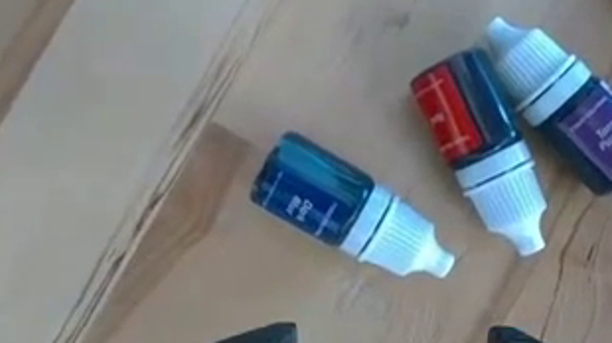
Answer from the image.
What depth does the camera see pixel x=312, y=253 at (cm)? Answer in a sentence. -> It's roughly 15.9 cm from the lens.
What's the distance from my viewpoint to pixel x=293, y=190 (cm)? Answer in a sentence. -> I'd estimate 14.7 cm.
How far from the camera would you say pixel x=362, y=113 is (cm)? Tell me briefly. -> 16.3 cm from the camera.
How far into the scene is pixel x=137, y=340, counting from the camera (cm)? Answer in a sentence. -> I'd estimate 15.9 cm.
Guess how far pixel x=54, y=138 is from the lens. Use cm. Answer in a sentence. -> It's roughly 16.5 cm from the lens.
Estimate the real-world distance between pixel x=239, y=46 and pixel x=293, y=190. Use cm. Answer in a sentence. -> The distance is about 4.2 cm.
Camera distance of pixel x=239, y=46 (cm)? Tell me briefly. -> Approximately 16.5 cm.
